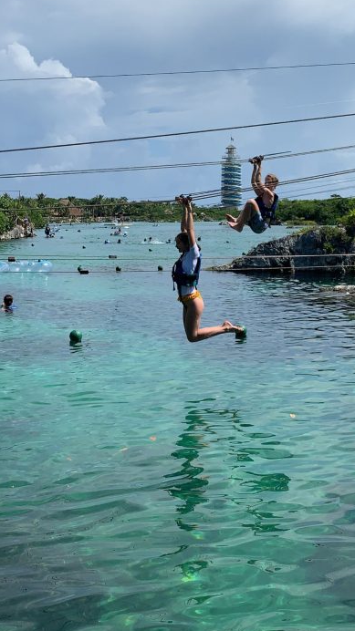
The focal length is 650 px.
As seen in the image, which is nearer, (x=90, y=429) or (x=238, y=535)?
(x=238, y=535)

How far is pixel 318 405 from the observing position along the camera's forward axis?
16.5 m

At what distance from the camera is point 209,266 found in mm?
62499

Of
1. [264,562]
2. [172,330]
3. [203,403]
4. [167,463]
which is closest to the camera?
[264,562]

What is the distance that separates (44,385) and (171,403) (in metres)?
4.38

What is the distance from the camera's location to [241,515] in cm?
1026

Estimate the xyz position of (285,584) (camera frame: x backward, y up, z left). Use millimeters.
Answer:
(-8237, -3321, -1333)

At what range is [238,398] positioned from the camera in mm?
17515

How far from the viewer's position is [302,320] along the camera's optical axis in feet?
104

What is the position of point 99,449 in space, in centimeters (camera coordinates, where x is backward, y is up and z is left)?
(-1348, -272, 160)

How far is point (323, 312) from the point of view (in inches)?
1356

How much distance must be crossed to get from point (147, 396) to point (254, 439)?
15.4 feet

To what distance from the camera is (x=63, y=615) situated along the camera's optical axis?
7631 mm

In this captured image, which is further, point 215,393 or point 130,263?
point 130,263

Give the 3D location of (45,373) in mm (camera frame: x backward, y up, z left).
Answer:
(-20936, -1835, 4218)

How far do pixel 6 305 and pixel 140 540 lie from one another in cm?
2617

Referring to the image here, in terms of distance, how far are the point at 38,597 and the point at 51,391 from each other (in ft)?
35.5

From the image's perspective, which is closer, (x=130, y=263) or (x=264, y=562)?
(x=264, y=562)

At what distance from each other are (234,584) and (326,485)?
360cm

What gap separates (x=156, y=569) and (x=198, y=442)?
17.4 ft

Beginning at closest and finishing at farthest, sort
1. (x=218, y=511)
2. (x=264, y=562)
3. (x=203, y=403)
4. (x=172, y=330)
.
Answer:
(x=264, y=562), (x=218, y=511), (x=203, y=403), (x=172, y=330)

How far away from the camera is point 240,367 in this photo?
21.5 meters

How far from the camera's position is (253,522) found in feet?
32.8
